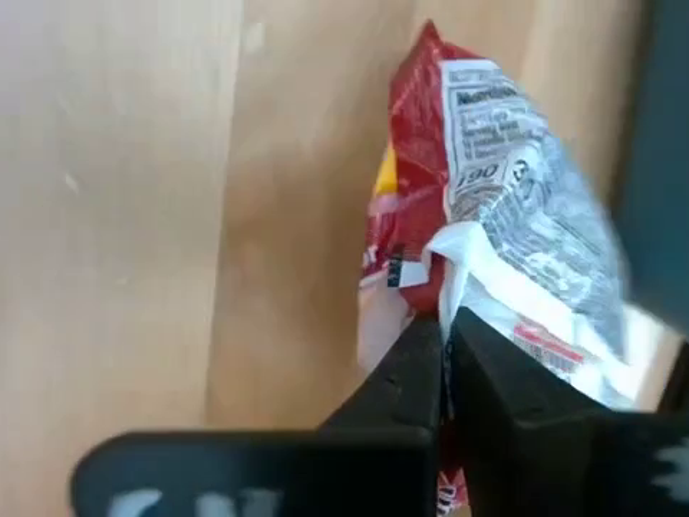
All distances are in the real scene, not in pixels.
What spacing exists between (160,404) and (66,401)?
0.068 ft

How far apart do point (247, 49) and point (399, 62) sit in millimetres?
41

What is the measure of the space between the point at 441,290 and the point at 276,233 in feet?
0.16

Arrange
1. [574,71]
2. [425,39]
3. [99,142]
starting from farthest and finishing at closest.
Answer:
1. [574,71]
2. [425,39]
3. [99,142]

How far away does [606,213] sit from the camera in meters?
0.19

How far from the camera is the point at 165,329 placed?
12.0 centimetres

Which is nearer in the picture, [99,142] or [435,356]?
[435,356]

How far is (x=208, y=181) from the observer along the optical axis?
11.3cm

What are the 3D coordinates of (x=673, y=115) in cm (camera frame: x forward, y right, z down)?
(17.0, 12.9, -5.6)

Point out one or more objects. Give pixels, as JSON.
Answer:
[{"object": "red-and-white noodle packet", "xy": [504, 187]}]

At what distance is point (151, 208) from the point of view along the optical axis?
0.11 m

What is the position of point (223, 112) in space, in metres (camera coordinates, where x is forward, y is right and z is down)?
(0.110, -0.027, -0.033)

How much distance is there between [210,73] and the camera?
106 millimetres

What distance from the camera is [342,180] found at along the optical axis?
128 mm

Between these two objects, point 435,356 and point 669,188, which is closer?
point 435,356

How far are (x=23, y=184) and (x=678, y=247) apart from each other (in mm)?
213

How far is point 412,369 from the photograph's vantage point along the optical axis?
7.3 cm

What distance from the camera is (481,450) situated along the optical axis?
0.233 feet
